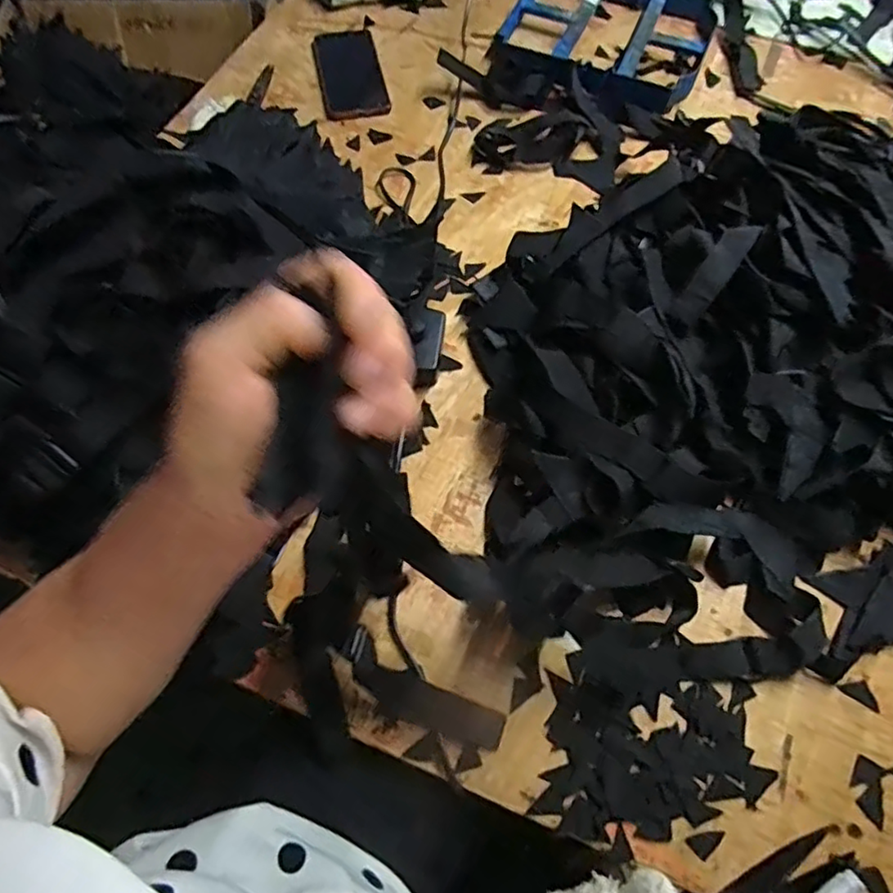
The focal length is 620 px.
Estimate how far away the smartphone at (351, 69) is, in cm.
79.5
